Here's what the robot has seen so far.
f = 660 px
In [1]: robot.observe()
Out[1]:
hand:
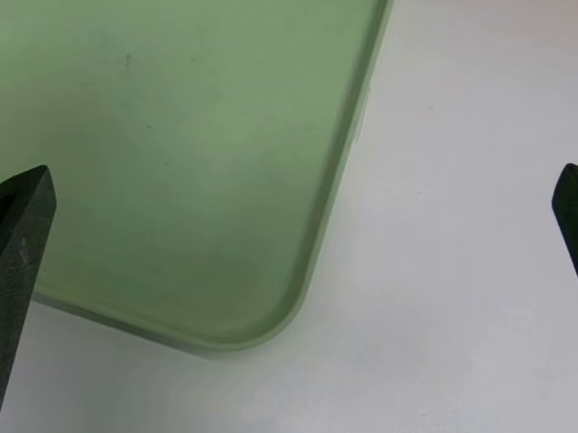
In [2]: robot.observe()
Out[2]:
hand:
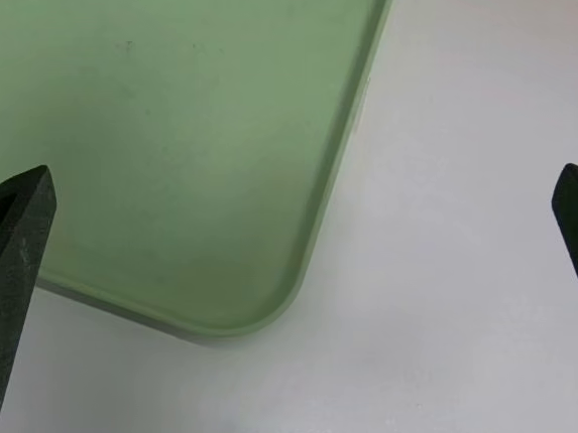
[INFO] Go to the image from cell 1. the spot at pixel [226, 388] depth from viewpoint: 267 mm
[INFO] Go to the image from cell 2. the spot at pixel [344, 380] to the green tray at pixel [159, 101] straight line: 146 mm
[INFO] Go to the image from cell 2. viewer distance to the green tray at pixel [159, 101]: 293 mm
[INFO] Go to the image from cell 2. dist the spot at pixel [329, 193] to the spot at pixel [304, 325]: 58 mm
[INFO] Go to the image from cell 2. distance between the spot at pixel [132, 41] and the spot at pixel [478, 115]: 166 mm
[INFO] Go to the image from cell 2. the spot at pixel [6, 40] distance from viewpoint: 291 mm
